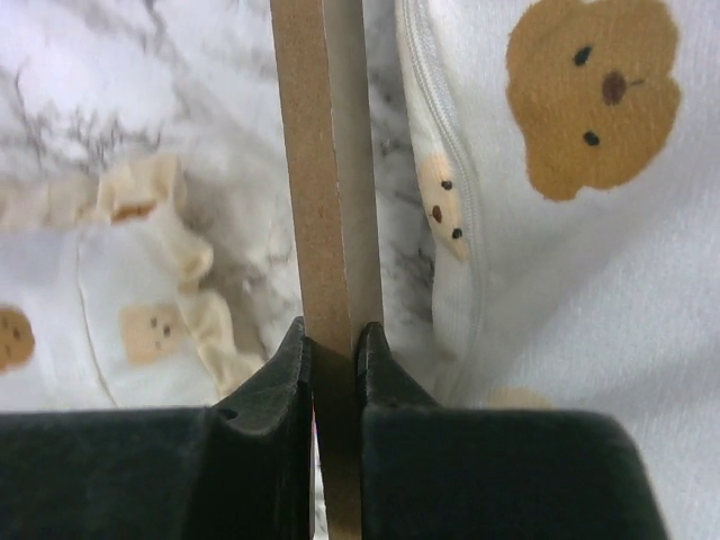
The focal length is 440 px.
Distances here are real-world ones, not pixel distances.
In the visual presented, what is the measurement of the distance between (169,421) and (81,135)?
297mm

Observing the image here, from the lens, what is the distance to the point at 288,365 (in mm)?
103

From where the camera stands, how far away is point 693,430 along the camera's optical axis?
16.8 centimetres

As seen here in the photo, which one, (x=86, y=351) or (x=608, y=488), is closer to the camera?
(x=608, y=488)

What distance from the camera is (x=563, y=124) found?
0.168 m

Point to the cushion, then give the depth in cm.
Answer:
[563,180], 17.4 cm

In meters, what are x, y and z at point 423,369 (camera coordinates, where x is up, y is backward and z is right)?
(-0.061, -0.278, 0.038)

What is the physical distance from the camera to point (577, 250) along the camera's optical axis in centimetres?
17.4

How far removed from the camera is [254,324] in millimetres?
284

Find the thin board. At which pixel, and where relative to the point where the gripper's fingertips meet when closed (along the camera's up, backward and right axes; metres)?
(326,169), offset (0.046, 0.035, -0.004)

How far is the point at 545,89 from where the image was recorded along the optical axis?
0.168 metres

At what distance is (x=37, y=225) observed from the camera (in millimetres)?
245

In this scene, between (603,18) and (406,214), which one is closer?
(603,18)

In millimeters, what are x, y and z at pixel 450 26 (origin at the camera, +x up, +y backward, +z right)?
(100, -178, 35)

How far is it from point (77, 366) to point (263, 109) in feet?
0.568

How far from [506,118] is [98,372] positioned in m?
0.238

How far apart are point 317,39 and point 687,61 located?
0.428ft

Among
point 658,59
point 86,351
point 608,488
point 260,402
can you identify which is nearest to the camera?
point 608,488

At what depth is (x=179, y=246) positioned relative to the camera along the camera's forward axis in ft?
0.761
